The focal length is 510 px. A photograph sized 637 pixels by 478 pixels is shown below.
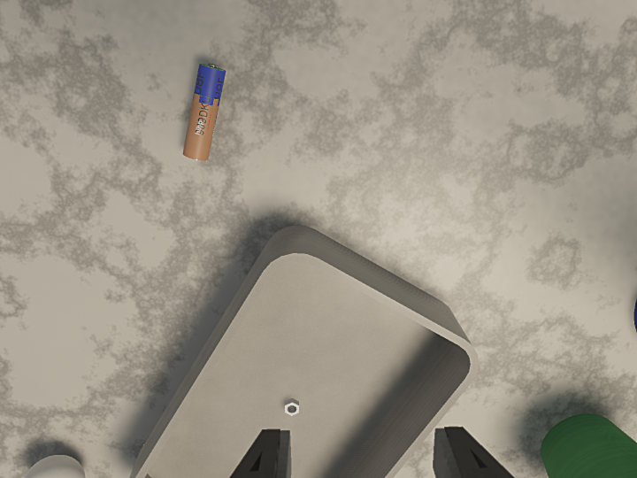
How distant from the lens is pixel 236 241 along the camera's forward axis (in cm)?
31.2

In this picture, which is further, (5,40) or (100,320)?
(100,320)

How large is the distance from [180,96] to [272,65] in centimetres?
5.4

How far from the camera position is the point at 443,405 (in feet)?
0.991

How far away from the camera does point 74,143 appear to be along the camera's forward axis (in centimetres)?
28.9

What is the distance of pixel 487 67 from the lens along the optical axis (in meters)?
0.283

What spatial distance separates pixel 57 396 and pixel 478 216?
0.303 m

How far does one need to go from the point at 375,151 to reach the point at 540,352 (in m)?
0.182

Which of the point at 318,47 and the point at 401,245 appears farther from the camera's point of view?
the point at 401,245

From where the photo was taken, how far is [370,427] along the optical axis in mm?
360

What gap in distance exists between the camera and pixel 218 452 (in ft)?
1.189

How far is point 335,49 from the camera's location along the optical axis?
277 millimetres

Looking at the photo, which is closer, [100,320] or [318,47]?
[318,47]

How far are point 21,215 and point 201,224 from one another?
0.106 m

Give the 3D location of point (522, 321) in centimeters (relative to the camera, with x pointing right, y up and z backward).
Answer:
(13.6, -5.5, -33.9)

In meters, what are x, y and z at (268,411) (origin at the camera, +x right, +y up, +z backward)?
(-0.035, -0.119, -0.352)

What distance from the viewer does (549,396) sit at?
0.360 m
